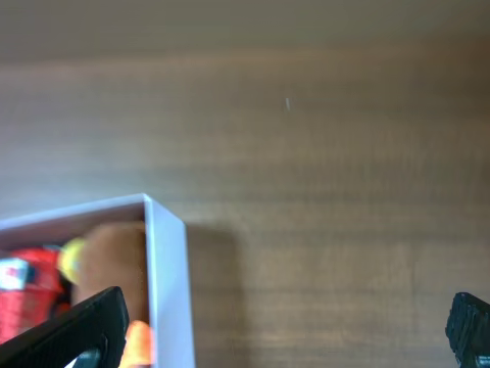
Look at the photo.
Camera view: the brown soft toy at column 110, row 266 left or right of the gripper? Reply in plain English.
Left!
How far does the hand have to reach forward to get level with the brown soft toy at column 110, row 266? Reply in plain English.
158 mm along the approach axis.
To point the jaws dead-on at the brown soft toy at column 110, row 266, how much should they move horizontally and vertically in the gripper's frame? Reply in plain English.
The gripper should go 160 mm to the left and 114 mm down.
